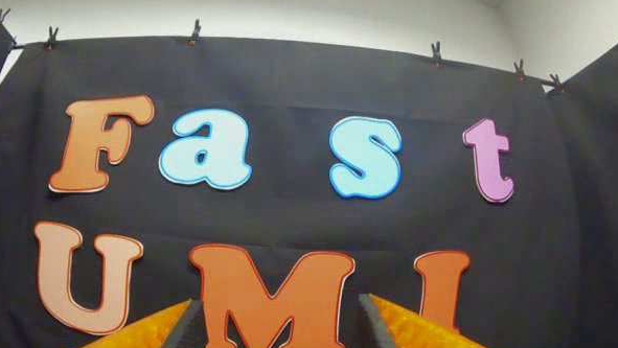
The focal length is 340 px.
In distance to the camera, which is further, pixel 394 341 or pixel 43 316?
pixel 43 316

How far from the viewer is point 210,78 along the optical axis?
2.888 ft

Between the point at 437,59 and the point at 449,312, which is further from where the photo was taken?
the point at 437,59

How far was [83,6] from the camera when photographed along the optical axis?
139.4 centimetres

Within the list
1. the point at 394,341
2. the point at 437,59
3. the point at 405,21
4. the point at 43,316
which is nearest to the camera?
the point at 394,341

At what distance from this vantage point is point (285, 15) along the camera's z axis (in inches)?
60.34

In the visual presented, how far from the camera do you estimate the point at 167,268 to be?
0.654 m

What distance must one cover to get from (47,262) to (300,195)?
2.171 feet

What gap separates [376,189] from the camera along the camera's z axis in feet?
2.604

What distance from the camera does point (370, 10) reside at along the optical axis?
1.647 meters

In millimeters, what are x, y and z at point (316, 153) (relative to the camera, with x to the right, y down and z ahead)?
(18, -58, 814)

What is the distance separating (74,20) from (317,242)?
1865 mm

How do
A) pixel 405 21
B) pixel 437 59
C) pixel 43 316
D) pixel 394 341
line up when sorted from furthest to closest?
pixel 405 21 → pixel 437 59 → pixel 43 316 → pixel 394 341

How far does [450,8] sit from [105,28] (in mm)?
2095

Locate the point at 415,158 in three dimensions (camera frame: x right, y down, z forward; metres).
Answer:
(0.282, -0.044, 0.849)

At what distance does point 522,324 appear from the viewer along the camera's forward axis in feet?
2.342

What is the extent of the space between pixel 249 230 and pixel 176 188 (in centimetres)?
20.6

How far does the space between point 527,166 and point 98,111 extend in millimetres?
1313

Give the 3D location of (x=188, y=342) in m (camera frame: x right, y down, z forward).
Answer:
(-0.051, 0.086, 0.124)

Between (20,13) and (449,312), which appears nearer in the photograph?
(449,312)

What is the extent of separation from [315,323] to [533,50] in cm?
217.0

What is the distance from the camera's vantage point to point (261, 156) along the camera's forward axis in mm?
794

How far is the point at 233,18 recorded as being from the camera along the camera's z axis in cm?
147.7
